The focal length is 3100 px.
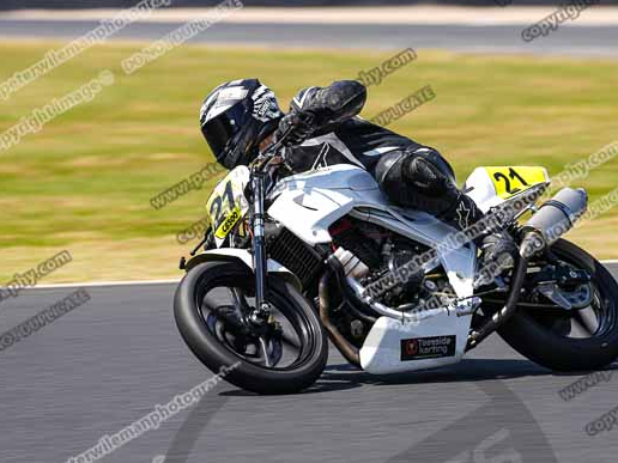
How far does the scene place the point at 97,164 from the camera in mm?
34697

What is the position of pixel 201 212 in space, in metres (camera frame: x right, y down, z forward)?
(-1.00, -0.18, 28.93)

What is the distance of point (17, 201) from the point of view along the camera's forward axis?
30.4 m

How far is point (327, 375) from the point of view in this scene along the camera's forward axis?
49.4 feet

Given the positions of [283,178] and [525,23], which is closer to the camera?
[283,178]

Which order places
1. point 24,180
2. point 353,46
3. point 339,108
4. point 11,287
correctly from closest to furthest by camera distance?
point 339,108
point 11,287
point 24,180
point 353,46

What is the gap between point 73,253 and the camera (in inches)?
964

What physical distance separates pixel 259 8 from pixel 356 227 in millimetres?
60223

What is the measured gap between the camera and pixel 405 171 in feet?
46.5

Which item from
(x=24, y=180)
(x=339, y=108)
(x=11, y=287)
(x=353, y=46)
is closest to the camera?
(x=339, y=108)

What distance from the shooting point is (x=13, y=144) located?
3840 centimetres

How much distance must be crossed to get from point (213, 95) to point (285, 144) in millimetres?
535

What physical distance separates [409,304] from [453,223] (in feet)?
2.23

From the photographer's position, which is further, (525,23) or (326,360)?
(525,23)

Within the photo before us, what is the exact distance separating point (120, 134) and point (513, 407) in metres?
26.3

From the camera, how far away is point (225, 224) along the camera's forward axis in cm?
1402

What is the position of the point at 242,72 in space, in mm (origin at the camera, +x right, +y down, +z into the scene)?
(-1082, -2594, 50448)

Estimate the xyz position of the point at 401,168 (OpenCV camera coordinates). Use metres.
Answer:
(0.43, -0.29, 14.20)

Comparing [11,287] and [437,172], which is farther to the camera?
[11,287]

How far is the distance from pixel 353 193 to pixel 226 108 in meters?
0.70

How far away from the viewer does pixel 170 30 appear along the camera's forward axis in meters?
68.0

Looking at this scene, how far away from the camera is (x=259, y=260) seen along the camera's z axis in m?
13.6

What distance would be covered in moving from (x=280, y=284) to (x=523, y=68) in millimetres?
35345
